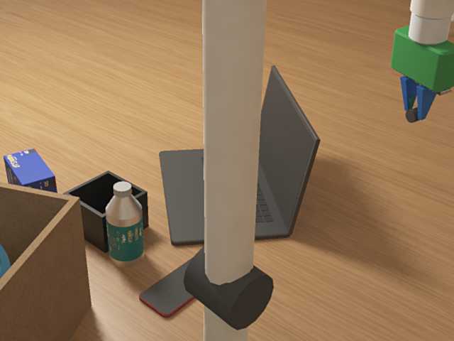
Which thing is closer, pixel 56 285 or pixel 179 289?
pixel 56 285

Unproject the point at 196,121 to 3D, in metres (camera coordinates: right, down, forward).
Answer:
(-0.080, -0.129, 1.563)

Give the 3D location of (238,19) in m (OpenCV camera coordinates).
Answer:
(0.011, -0.136, 0.532)

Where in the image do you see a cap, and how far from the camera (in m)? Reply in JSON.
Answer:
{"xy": [412, 115], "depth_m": 0.937}

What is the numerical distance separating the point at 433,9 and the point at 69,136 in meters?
0.953

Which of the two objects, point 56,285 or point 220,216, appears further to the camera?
point 56,285

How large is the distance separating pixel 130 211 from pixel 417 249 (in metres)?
0.559

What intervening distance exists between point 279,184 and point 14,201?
545mm

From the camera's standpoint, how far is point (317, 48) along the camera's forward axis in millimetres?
2073

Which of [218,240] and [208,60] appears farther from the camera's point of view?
[218,240]

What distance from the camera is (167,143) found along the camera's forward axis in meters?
1.457

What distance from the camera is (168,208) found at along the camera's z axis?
3.958ft

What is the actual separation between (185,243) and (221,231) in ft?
1.521

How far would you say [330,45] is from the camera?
6.898ft

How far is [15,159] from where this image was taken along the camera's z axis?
123.7 centimetres

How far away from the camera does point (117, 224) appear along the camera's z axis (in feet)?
3.329

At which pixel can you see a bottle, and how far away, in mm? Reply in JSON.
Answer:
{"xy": [125, 227], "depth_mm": 1018}

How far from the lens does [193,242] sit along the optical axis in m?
1.124

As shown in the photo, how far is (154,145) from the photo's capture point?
1446mm
